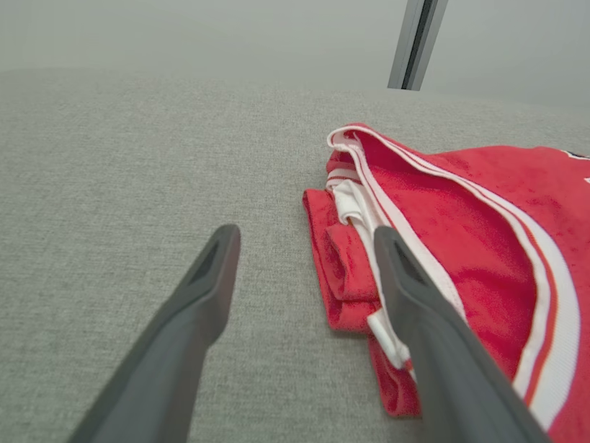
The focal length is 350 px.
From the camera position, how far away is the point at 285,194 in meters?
0.22

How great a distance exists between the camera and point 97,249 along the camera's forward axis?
0.18m

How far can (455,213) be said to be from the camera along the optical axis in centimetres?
17.0

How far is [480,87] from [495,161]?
61.3 centimetres

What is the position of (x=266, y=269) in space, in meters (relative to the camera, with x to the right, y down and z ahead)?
(-0.013, 0.024, 0.177)

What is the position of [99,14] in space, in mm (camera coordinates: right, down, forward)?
(-333, -353, 602)

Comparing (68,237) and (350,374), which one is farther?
(68,237)

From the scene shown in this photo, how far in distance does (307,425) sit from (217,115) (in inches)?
9.62

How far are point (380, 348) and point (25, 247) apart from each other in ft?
0.59

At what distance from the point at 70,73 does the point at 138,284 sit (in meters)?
0.32

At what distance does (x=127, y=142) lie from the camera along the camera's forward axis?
0.26 meters

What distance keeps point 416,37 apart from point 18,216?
2.260ft

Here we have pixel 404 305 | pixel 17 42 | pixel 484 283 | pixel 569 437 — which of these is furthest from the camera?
pixel 17 42

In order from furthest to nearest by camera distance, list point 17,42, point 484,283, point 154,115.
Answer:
1. point 17,42
2. point 154,115
3. point 484,283

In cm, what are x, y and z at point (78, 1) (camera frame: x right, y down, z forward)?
(-36.3, -36.8, 58.7)

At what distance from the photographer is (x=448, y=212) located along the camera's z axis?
0.17 m

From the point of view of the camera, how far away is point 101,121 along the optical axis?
0.932 ft

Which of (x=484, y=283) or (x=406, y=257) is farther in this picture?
(x=484, y=283)

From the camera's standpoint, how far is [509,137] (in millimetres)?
291

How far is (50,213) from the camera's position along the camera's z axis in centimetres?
20.1

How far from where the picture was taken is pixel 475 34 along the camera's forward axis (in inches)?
24.46

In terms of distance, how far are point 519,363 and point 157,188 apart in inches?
8.03

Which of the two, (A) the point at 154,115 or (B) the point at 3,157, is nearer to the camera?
(B) the point at 3,157
